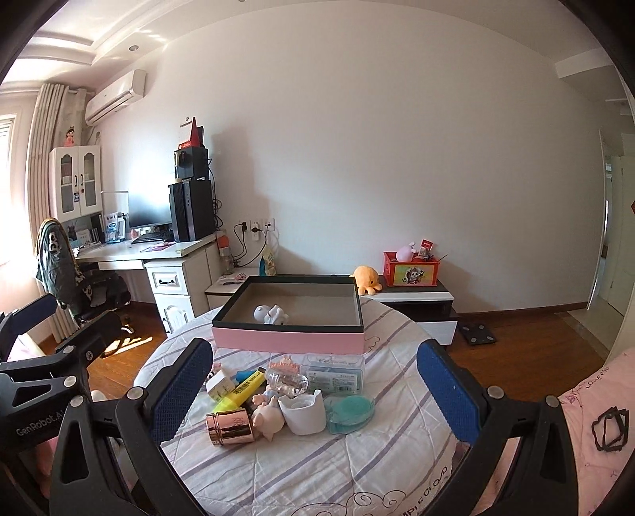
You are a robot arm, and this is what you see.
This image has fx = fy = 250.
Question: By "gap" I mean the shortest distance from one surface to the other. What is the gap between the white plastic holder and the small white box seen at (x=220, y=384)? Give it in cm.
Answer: 8 cm.

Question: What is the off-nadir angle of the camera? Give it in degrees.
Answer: 73°.

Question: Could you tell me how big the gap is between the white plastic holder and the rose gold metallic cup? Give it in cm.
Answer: 4 cm.

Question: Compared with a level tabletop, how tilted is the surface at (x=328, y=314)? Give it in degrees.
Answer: 1°.

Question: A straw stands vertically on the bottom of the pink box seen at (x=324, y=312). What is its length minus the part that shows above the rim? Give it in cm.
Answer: 5 cm.

